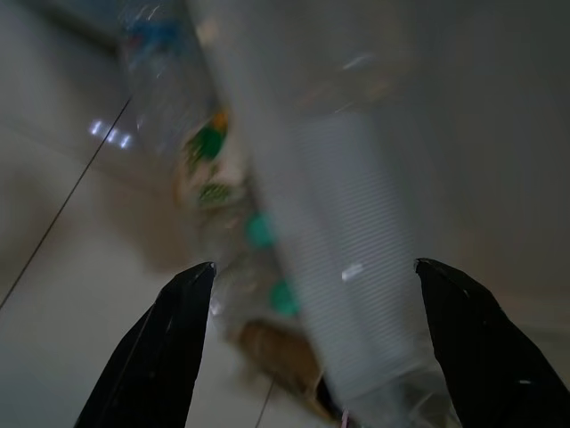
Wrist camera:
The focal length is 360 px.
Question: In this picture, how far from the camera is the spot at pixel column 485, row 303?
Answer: about 82 mm

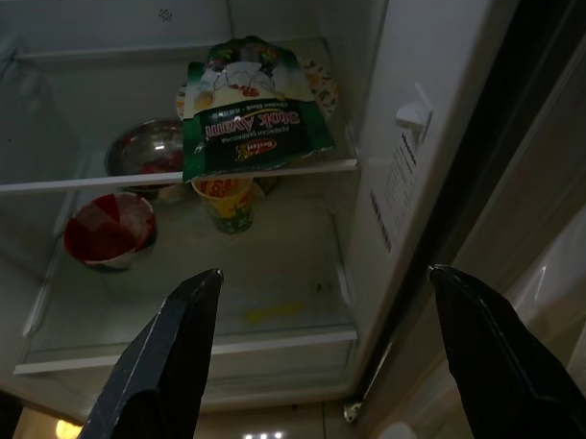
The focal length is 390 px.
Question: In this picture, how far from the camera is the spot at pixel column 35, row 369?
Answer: about 496 mm

